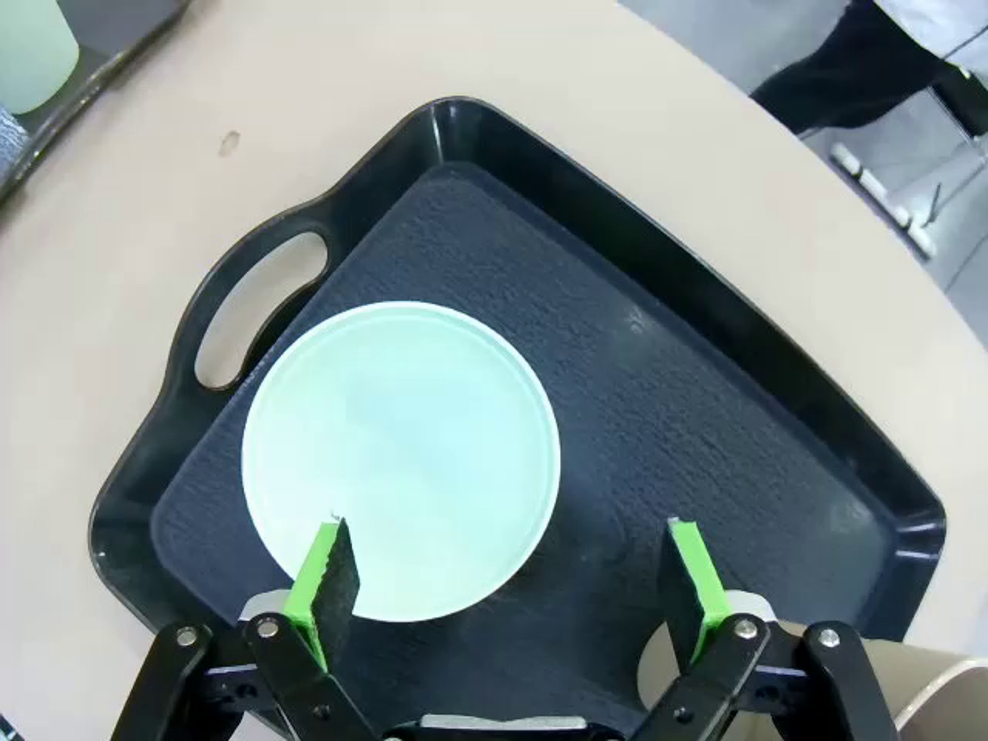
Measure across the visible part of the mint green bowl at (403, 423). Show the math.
Physical size: about 11.0 cm
Opposite edges: (266, 378), (538, 539)
Size in pixels = sqrt((538 - 266)^2 + (539 - 378)^2) = 316 px
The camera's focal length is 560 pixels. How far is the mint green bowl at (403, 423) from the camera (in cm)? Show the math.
Distance = focal length * physical size / size in pixels = 560 * 11.0 / 316 = 19.5 cm
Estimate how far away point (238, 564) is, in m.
0.224
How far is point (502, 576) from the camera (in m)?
0.185
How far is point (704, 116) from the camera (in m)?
0.299
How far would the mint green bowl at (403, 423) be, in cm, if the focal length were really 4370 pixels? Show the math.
Distance = focal length * physical size / size in pixels = 4370 * 11.0 / 316 = 152.1 cm
